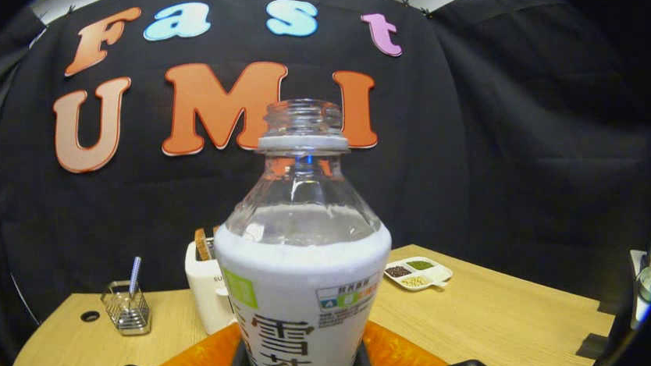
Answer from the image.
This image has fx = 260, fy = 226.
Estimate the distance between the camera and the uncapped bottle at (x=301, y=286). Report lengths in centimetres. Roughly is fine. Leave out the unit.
7
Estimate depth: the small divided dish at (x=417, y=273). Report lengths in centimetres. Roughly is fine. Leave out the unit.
57
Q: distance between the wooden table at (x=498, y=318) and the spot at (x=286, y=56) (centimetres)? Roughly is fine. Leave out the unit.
98
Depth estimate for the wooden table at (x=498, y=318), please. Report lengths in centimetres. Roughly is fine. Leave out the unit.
34
